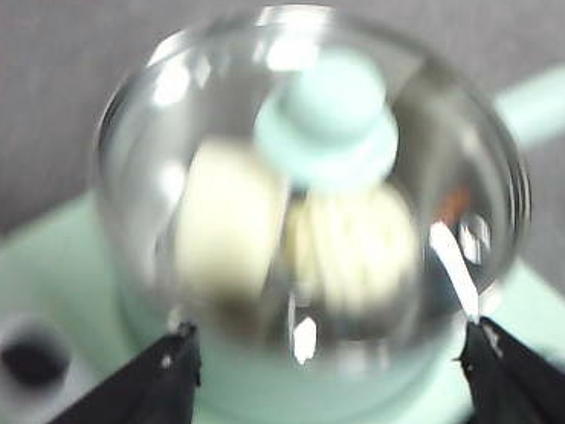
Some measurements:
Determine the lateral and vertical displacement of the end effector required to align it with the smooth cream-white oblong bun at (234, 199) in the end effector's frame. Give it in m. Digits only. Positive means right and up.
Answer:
[-0.039, -0.029]
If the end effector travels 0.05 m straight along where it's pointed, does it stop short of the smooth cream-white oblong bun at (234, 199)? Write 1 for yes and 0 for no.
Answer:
1
